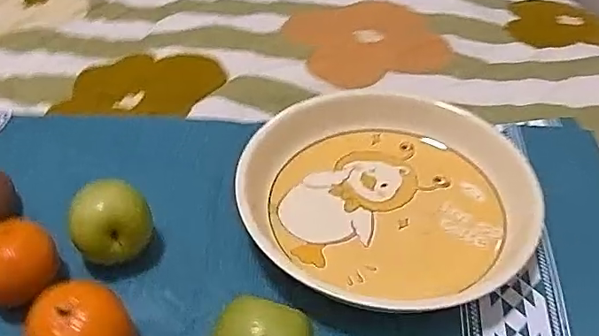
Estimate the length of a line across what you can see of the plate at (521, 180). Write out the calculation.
True span ≈ 19.8 cm
Edges: (235, 190), (544, 218)
Span in the image = √((544 - 235)² + (218 - 190)²) = 310 px
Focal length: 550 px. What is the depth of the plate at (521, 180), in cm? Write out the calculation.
Distance from the camera = focal length × true span / span in the image = 550 × 19.8 / 310 = 35.1 cm
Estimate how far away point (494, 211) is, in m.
0.37
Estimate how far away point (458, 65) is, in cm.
84.9
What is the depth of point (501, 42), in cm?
90.1
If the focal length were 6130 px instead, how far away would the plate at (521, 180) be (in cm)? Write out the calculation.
Distance from the camera = focal length × true span / span in the image = 6130 × 19.8 / 310 = 391.5 cm
